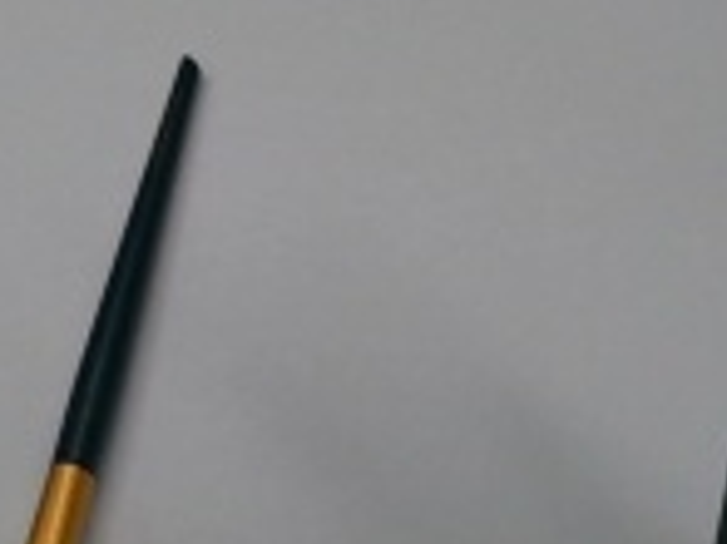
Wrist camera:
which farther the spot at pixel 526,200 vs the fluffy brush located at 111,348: spot at pixel 526,200
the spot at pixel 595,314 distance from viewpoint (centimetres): 19.8
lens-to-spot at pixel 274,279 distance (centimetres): 20.0
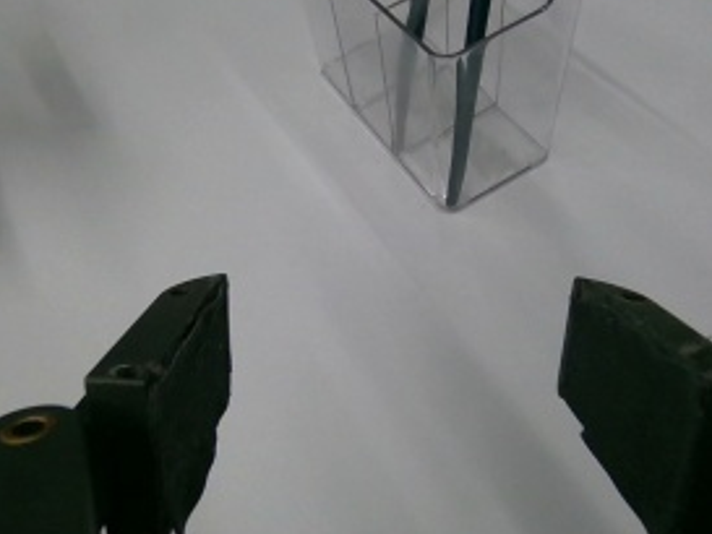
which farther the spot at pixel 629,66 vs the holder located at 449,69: spot at pixel 629,66
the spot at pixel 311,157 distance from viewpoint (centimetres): 28.9
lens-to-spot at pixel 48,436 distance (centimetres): 6.3
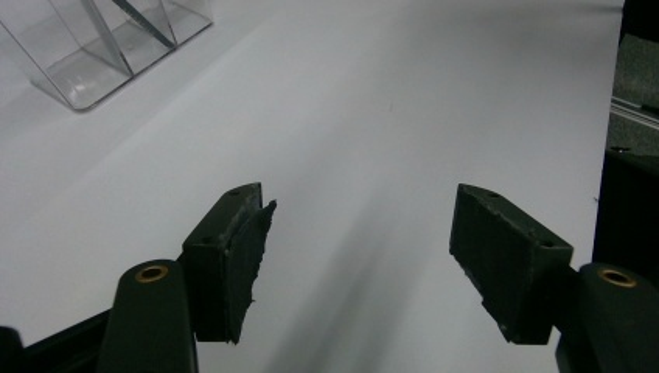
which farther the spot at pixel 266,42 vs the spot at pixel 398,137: spot at pixel 266,42
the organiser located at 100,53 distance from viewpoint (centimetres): 20.9
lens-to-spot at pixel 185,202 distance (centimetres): 18.9
